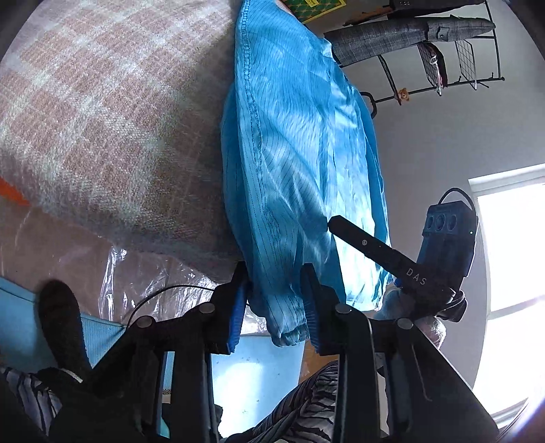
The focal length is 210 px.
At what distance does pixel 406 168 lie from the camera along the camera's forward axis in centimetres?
124.9

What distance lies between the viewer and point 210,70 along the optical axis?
0.14 m

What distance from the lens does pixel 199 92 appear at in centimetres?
12.7

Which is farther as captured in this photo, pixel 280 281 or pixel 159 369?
pixel 280 281

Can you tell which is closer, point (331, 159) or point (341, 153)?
point (331, 159)

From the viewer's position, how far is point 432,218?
0.20 meters

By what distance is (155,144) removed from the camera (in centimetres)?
10.0

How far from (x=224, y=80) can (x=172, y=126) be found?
0.245 ft

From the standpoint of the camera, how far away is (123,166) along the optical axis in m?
0.08

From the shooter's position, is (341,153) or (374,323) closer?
(374,323)

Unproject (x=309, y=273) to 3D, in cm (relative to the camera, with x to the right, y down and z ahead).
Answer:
(2.0, 3.1, 11.0)

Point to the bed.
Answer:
(102, 112)

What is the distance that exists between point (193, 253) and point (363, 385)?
0.368ft

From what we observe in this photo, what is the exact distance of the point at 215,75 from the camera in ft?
0.47

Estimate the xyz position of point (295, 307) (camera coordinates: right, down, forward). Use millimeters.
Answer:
(15, 59, 128)

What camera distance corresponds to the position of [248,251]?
0.387 ft

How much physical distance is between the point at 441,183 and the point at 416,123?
1.878 feet

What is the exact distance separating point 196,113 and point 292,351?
75.2cm
